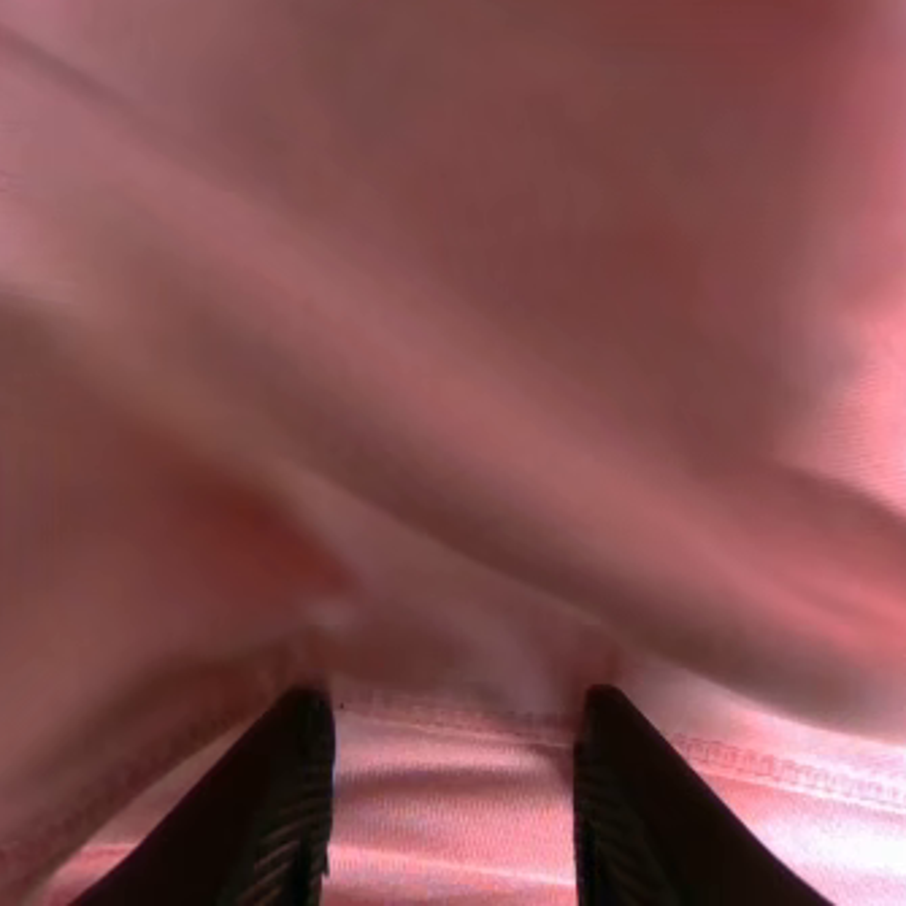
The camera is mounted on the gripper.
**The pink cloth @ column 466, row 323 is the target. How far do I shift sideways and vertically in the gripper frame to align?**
0.4 cm right and 4.1 cm up.

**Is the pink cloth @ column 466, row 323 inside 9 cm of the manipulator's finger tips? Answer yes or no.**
Yes.

